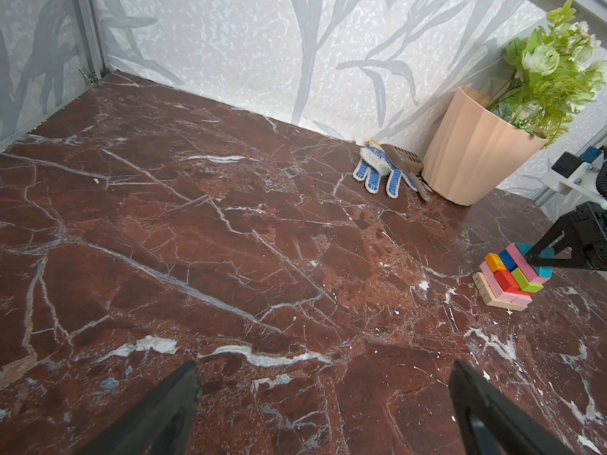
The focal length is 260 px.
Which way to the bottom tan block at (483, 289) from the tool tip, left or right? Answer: Right.
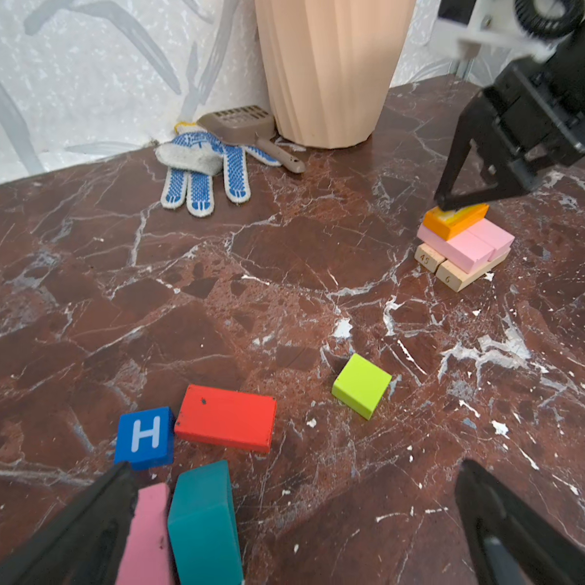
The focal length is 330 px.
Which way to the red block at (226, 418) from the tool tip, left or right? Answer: Left.
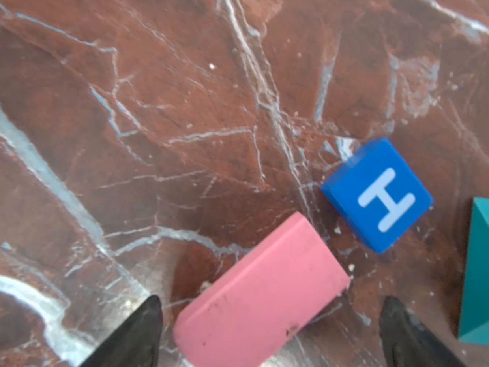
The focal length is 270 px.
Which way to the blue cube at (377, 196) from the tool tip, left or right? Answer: Right.
